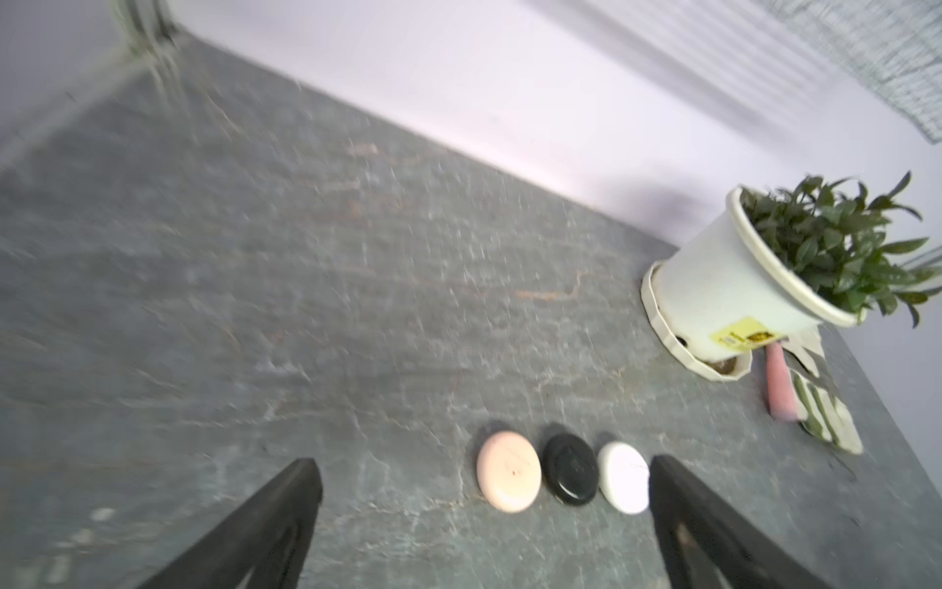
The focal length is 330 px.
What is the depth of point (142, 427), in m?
0.189
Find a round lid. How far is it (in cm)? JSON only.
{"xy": [570, 467], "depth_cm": 25.8}
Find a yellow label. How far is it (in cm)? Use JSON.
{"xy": [747, 334], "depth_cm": 35.8}
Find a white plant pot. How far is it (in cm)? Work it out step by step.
Position in the image: (734, 301)
Edge pixels: (693, 355), (785, 266)
Apparent size = sqrt((785 - 693)^2 + (355 - 266)^2) = 128 px
Actual size ≈ 13.6 cm
Distance from the camera = focal length * actual size / apparent size = 330 * 13.6 / 128 = 35.1 cm
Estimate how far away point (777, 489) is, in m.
0.357
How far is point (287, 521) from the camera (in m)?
0.080
